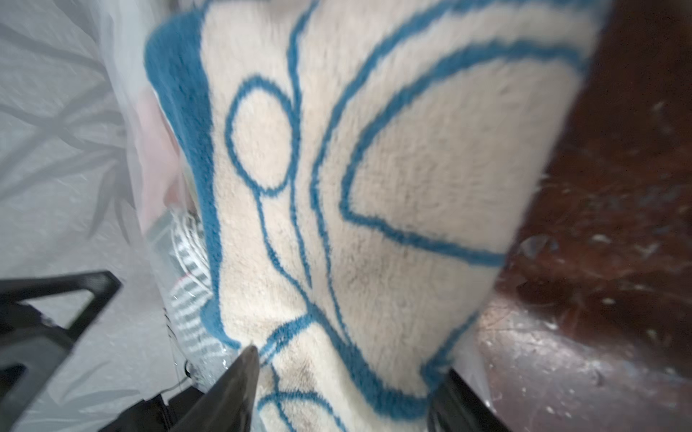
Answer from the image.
Which is at a greater distance from the camera, point (135, 273) or point (354, 63)?
(A) point (354, 63) (B) point (135, 273)
Answer: (B)
For my depth test, please say which of point (219, 103) and point (52, 386) is the farther object.
(A) point (52, 386) (B) point (219, 103)
Answer: (A)
From the camera's viewpoint, is point (56, 54) closer in than point (591, 298)?
(A) Yes (B) No
Answer: (B)
Point (236, 244) — depth?
(A) 12.9 centimeters (B) 8.7 centimeters
Answer: (A)
If you stretched a string from point (591, 298) straight to point (236, 244), how long would it be?
(A) 25.3 centimeters (B) 15.5 centimeters
Answer: (B)
Measure how far point (135, 273) and point (219, 103) are from each other.
(A) 36.2 centimeters (B) 135.2 centimeters (C) 70.0 centimeters
Answer: (C)
